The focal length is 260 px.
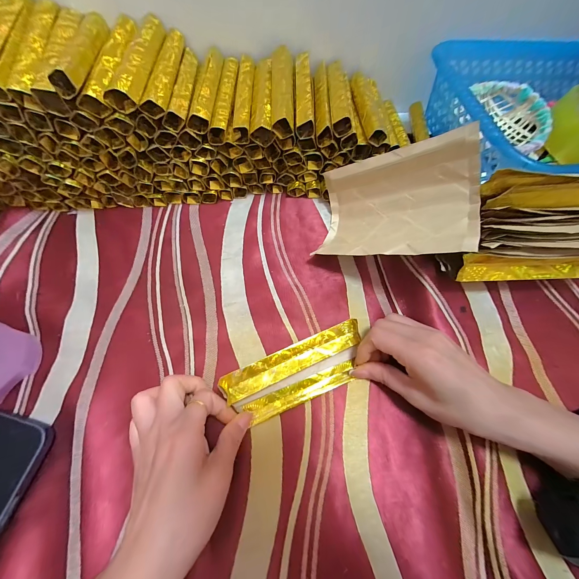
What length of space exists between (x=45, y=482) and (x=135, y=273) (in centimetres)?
19.3

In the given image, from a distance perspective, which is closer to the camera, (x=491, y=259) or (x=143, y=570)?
(x=143, y=570)

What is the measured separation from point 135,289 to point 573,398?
0.44 meters

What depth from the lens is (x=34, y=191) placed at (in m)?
0.30

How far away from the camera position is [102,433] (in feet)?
0.72

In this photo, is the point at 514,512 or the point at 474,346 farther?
the point at 474,346

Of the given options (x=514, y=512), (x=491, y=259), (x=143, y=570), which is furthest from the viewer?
(x=491, y=259)

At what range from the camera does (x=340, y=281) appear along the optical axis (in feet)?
0.93

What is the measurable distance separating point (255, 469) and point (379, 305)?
19.3 centimetres

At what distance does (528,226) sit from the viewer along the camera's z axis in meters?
0.24

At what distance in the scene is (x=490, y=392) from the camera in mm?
192

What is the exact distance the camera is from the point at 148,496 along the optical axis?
169mm

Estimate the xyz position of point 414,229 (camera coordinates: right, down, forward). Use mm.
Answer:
(125, -60, 258)

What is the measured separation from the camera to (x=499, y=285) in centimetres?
28.0

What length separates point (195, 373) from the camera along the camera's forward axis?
247 millimetres

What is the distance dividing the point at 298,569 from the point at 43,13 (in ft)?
1.75

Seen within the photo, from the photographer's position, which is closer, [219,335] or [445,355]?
[445,355]

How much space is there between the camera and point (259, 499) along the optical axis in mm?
204

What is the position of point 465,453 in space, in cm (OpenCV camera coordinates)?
(15.0, 14.0, 21.8)

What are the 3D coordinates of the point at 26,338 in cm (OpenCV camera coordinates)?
(-25.2, 4.6, 24.5)

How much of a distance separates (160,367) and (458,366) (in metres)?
0.26

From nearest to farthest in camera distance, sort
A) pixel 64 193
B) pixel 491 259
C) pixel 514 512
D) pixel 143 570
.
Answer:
pixel 143 570 → pixel 514 512 → pixel 491 259 → pixel 64 193

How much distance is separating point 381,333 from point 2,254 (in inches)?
16.12
